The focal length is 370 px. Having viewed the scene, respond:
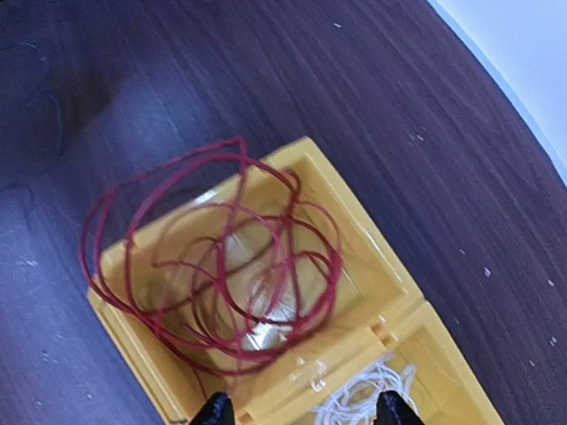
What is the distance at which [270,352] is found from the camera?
9.94 inches

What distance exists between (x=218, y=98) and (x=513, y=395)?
381mm

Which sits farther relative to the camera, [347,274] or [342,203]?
[347,274]

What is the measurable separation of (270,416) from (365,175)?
0.203 m

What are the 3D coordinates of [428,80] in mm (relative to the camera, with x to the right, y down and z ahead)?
(146, -133, 335)

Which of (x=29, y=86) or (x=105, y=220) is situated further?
(x=29, y=86)

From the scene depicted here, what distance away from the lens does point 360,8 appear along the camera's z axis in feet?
1.154

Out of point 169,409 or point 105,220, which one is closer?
point 169,409

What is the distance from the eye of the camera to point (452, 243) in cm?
29.4

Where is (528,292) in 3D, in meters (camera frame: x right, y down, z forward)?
(0.232, 0.076, 0.290)

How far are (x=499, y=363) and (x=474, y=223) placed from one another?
13.1cm

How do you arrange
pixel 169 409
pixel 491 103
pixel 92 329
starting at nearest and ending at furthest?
pixel 169 409 → pixel 92 329 → pixel 491 103

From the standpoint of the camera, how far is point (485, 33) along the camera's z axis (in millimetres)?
352

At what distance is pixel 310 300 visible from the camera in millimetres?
269

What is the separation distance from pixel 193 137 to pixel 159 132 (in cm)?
3.0

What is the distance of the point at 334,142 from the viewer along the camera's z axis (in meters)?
0.306

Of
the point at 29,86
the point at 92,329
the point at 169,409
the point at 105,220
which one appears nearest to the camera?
the point at 169,409

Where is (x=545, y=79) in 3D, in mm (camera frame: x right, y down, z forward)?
(286, -147, 313)

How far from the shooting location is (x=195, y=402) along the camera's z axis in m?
0.220

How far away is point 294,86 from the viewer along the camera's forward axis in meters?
0.316

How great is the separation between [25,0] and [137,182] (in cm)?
30.8

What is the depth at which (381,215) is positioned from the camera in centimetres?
29.4

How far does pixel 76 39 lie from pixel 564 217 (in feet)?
1.797
